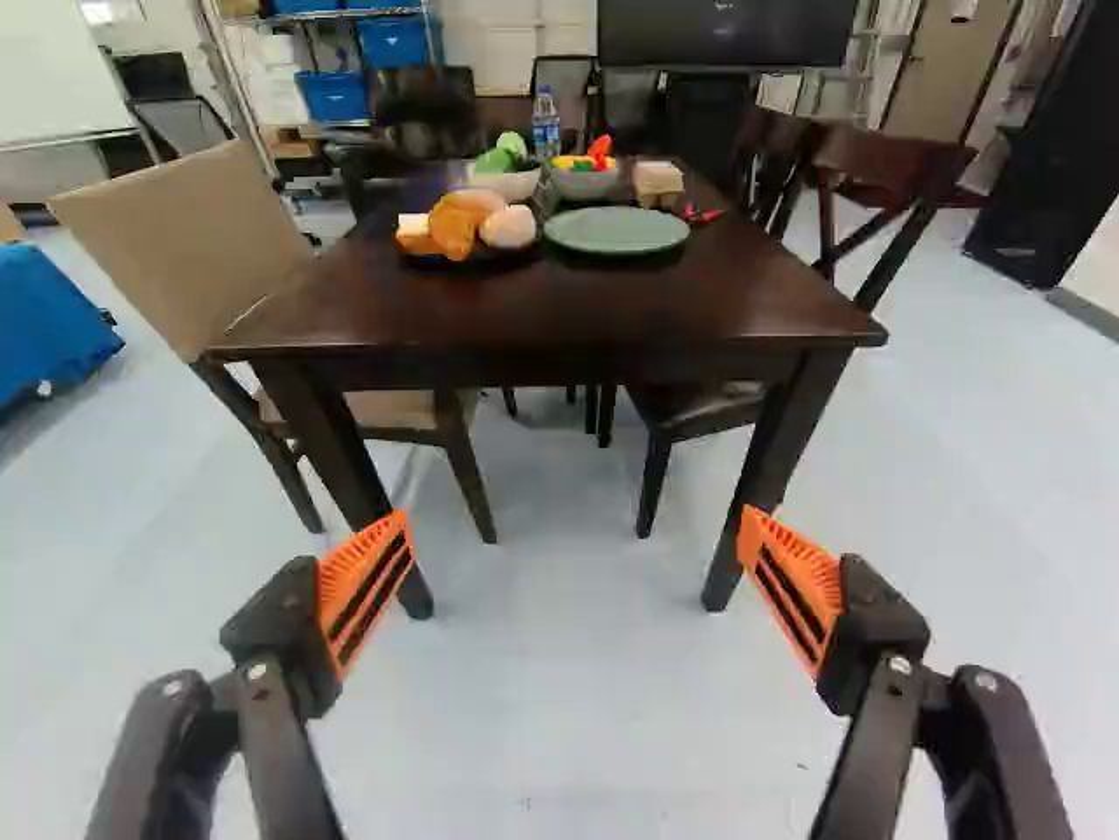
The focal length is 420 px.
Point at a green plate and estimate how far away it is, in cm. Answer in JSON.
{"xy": [616, 230], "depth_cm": 76.3}
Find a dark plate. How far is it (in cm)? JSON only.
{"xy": [458, 259], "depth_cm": 62.5}
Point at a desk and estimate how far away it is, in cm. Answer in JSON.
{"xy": [576, 315], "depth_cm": 53.0}
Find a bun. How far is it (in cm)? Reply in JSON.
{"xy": [509, 226], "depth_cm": 67.3}
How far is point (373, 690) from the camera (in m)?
0.88
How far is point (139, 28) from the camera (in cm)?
286.4
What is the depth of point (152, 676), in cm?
89.7
